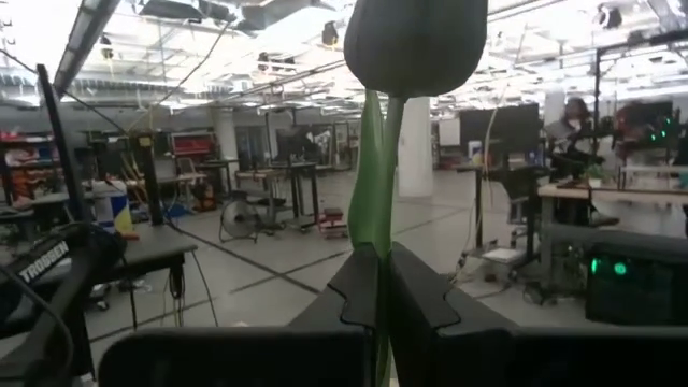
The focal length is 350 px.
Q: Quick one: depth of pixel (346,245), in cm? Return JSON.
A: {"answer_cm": 409.8}
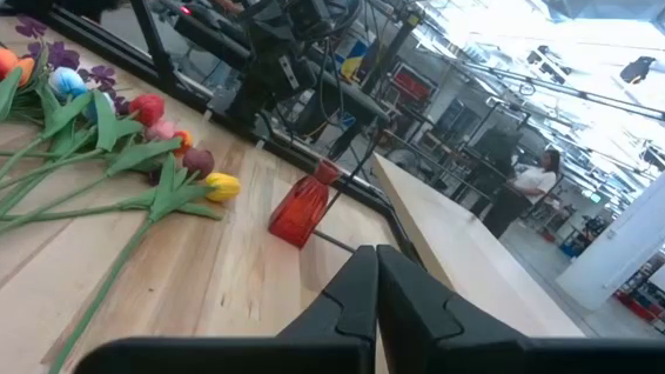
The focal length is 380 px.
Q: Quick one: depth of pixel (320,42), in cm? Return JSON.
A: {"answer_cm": 59.9}
